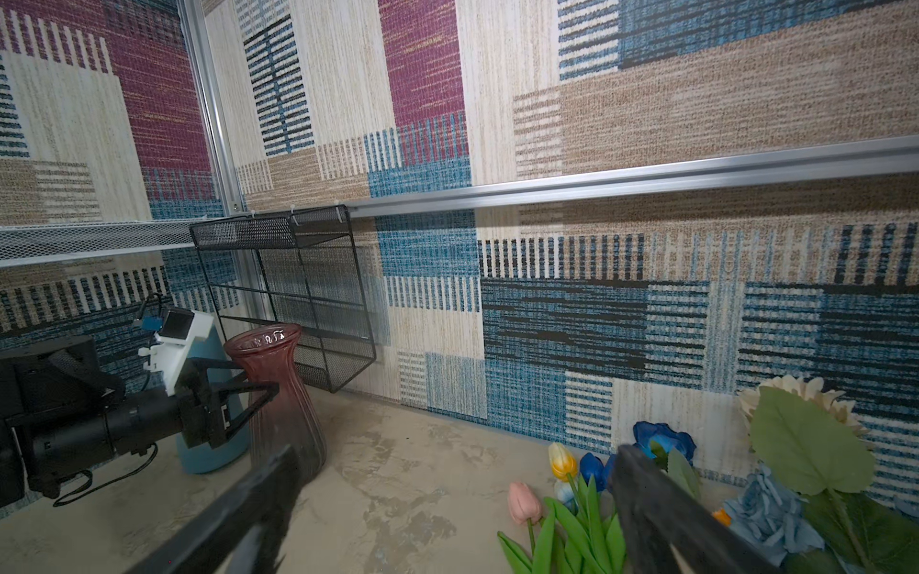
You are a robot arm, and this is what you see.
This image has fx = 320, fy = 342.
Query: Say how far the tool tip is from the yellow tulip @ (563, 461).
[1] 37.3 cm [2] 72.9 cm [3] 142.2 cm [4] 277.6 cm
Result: [1] 37.3 cm
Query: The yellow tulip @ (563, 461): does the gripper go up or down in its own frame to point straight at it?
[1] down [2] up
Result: [1] down
